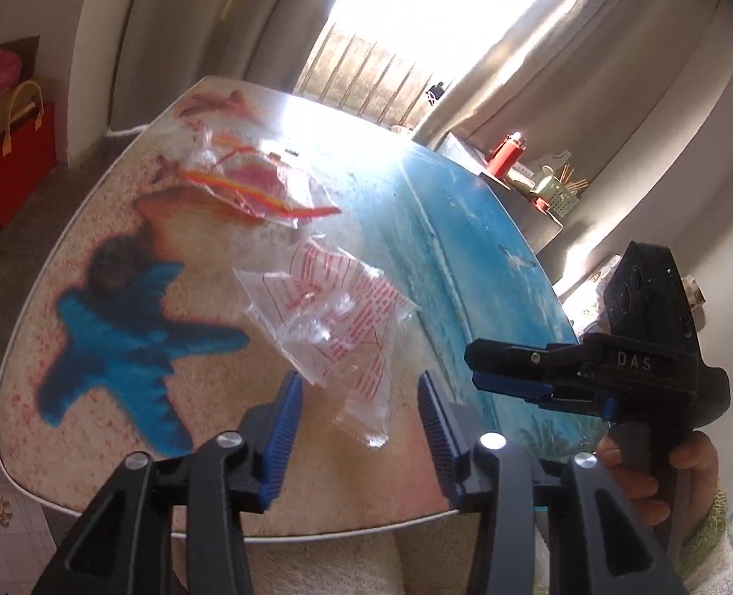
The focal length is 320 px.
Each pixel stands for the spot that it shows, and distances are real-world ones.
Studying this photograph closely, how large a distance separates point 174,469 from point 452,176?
0.580 meters

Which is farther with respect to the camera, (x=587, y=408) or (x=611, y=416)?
(x=587, y=408)

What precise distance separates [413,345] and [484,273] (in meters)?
0.176

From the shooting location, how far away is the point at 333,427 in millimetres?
169

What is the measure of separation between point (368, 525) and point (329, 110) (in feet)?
1.802

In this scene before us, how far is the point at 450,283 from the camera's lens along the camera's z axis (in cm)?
31.1

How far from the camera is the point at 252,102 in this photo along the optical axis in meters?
0.378

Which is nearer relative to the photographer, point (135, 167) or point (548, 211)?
point (135, 167)

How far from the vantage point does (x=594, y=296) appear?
123.6 centimetres

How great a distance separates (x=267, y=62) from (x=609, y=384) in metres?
1.137

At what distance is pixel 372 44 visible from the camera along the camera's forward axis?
1.602 m

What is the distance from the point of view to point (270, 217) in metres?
0.228

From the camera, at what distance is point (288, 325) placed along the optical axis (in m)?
0.173

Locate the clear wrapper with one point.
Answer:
(330,318)

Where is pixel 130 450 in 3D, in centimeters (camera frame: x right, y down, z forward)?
(-11.1, 7.2, 10.8)

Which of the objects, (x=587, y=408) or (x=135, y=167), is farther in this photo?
(x=135, y=167)

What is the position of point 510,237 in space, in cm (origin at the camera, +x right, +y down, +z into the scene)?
(24.0, -10.0, 49.3)

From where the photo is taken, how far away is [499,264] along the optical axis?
0.401 m
